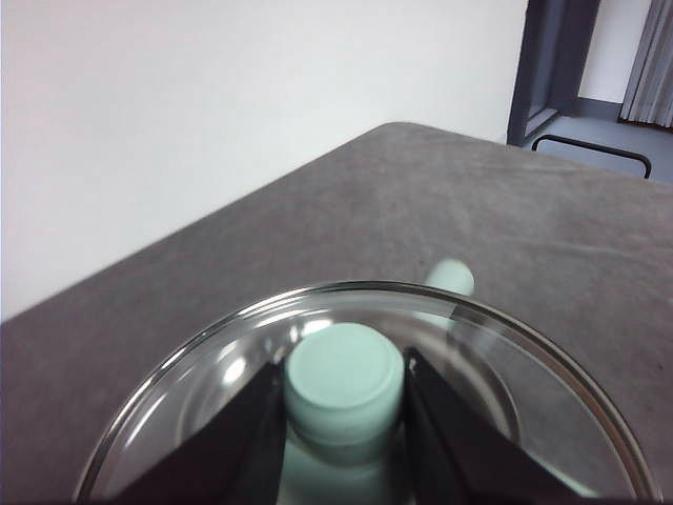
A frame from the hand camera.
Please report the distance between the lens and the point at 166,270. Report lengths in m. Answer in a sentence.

Its depth is about 0.55 m.

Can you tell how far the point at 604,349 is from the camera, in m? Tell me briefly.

Around 0.44 m.

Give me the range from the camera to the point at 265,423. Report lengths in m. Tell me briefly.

0.09 m from the camera.

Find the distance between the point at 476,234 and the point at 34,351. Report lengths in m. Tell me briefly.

Roughly 0.49 m in a straight line.

